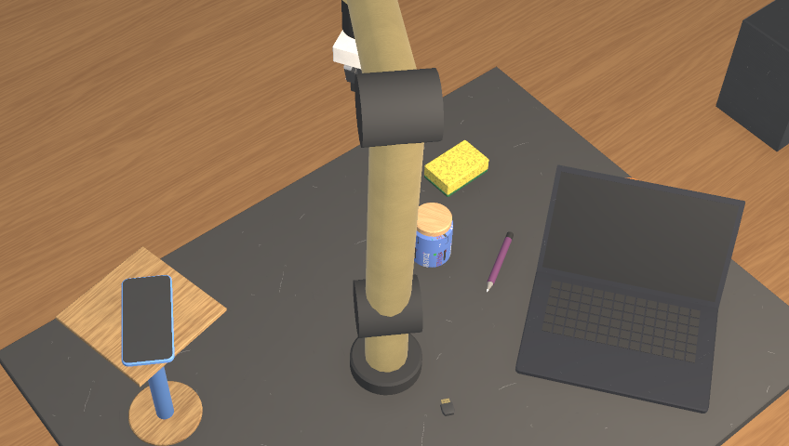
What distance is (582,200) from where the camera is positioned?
2.147 metres

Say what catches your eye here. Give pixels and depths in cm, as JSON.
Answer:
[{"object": "phone", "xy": [147, 321], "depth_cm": 177.1}, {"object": "marker", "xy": [500, 260], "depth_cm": 221.5}]

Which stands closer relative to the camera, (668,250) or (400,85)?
(400,85)

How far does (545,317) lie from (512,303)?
0.068 m

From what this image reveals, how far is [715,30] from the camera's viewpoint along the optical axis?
3.844 m

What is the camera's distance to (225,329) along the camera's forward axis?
2.124 m

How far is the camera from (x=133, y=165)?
3.435m

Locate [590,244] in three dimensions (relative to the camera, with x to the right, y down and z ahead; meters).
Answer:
(0.346, 0.039, 2.169)

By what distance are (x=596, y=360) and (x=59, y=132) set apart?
1.991 m

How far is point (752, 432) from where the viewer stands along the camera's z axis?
2937mm

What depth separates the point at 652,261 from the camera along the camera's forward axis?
2.156 metres

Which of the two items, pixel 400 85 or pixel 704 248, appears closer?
pixel 400 85

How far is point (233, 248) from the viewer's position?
2.236 metres

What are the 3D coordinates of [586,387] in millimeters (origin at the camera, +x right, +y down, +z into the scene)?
(322, 277, 2060)

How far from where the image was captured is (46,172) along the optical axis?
3413 millimetres

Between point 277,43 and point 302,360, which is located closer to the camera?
point 302,360

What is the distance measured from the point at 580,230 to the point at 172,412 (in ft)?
2.514

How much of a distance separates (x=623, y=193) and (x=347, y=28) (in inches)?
22.34
